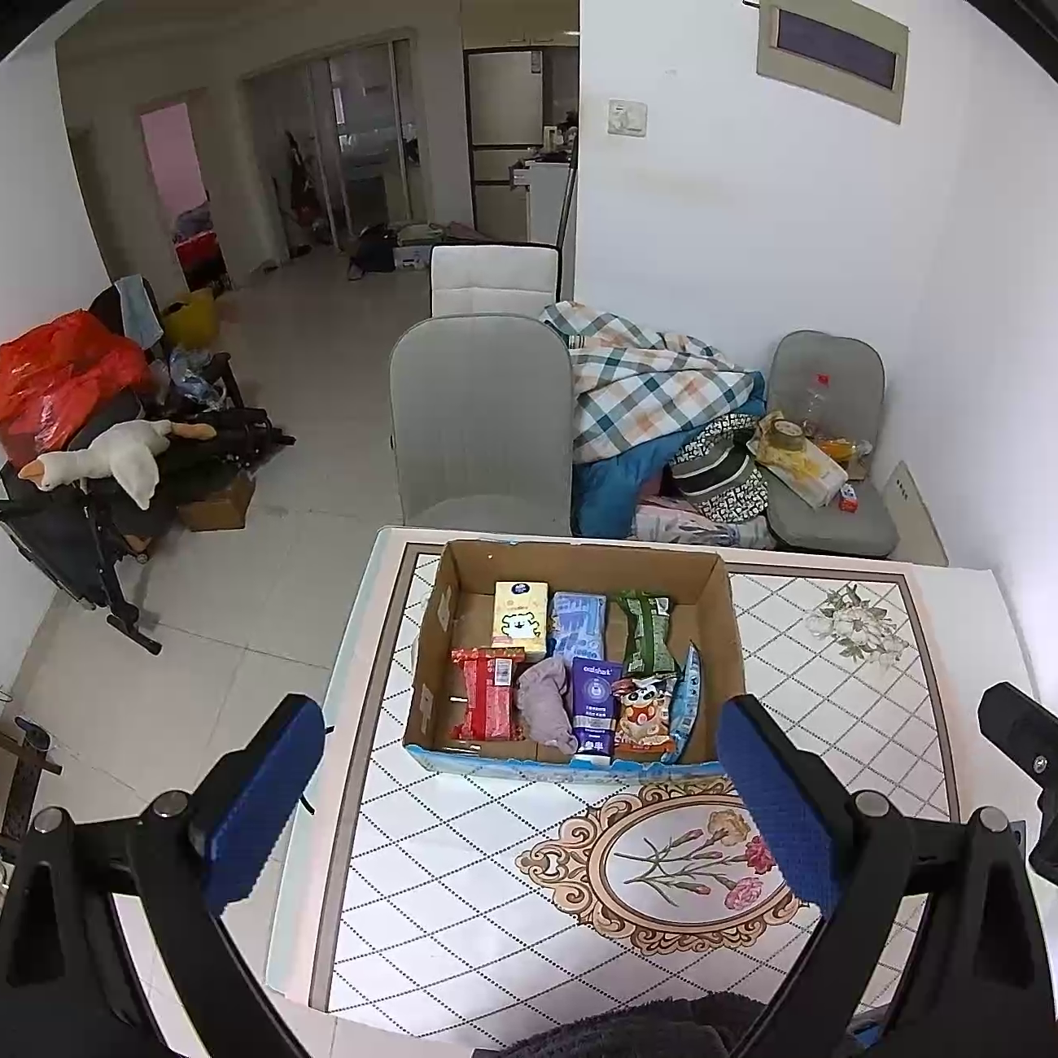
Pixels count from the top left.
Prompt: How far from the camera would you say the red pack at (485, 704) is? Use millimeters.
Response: Around 518 millimeters.

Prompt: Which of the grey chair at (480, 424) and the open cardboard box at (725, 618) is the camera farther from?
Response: I think the grey chair.

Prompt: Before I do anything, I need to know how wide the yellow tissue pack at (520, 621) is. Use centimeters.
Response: roughly 6.1 centimeters

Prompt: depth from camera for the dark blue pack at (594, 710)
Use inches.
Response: 20.6 inches or so.

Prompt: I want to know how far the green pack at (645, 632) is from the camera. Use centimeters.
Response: Close to 55.4 centimeters.

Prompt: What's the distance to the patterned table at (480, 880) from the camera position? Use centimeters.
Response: Estimated at 43.8 centimeters.

